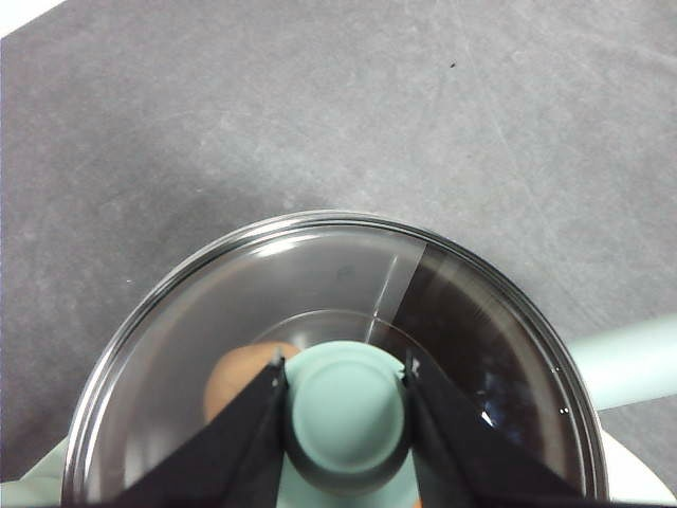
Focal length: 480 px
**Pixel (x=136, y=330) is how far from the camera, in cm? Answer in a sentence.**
From the lens, pixel (x=136, y=330) is about 15.7 centimeters away.

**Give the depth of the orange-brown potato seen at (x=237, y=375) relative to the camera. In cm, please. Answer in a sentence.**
Along the camera's viewing axis, the orange-brown potato seen at (x=237, y=375) is 16.7 centimeters out.

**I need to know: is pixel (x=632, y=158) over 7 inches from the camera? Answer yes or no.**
Yes

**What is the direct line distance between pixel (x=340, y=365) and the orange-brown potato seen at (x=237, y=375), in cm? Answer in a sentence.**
The straight-line distance between pixel (x=340, y=365) and the orange-brown potato seen at (x=237, y=375) is 7.5 centimeters.

